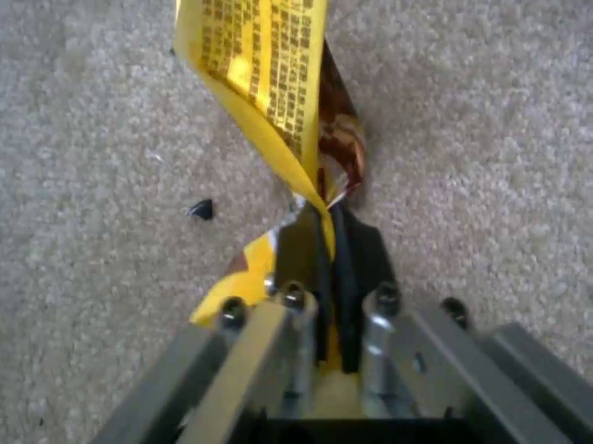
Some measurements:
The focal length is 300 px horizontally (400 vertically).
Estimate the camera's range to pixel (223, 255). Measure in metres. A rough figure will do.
0.14 m
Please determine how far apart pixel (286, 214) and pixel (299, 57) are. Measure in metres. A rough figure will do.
0.05 m
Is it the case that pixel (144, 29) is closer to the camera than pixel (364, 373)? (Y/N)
N
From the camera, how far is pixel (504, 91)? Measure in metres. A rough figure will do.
0.14 m
